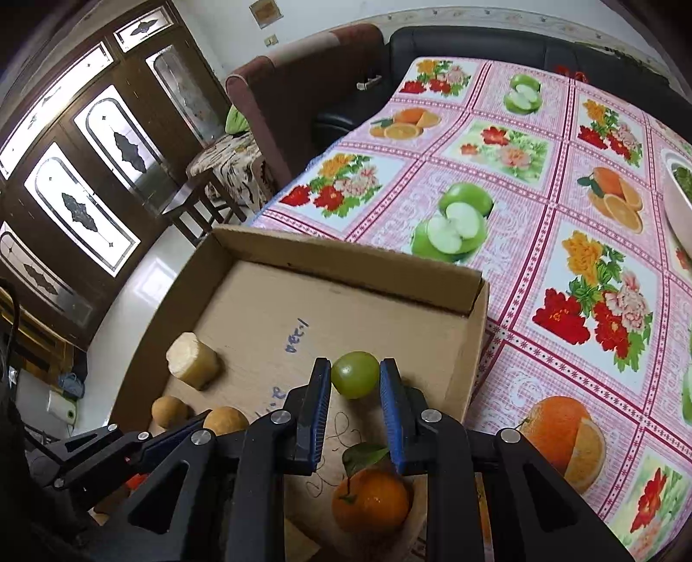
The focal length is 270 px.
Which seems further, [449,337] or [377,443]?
[449,337]

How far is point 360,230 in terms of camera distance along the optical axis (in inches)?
7.90

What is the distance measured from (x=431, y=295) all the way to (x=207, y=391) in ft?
0.522

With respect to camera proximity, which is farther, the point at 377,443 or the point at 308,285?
the point at 308,285

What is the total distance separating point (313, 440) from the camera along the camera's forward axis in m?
0.073

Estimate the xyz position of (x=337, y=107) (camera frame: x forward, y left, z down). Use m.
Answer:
(1.004, 0.073, -0.881)

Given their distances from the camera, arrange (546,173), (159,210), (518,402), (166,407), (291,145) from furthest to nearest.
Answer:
(159,210) → (291,145) → (546,173) → (166,407) → (518,402)

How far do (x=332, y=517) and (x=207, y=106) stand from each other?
3.372 metres

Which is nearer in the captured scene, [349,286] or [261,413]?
[261,413]

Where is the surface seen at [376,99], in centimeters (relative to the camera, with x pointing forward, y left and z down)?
(100.1, -11.1, -93.6)

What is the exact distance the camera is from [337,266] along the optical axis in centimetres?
16.0

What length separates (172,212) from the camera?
1.274m

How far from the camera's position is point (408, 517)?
0.266 ft

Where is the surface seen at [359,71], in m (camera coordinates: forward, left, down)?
(1.050, -0.034, -1.223)

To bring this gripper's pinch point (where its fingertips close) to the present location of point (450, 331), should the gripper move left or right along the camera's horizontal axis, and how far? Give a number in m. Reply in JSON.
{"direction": "right", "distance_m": 0.053}

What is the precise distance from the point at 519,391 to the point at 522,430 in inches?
0.84

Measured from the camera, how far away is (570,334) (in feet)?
0.382

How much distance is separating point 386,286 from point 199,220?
5.098 feet

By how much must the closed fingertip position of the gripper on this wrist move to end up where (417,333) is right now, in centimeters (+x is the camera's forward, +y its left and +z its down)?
(1.6, -3.5, -1.6)

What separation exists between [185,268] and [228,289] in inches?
1.61

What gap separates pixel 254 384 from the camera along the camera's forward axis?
15.2cm

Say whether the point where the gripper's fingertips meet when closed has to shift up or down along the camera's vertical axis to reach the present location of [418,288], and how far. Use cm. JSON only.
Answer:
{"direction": "up", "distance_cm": 4.1}

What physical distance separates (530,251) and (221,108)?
3.368m

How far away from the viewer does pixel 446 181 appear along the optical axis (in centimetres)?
19.9

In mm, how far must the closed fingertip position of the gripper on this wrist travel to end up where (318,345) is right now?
35

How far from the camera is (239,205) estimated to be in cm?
175.0

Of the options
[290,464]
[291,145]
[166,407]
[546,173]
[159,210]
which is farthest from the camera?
[159,210]
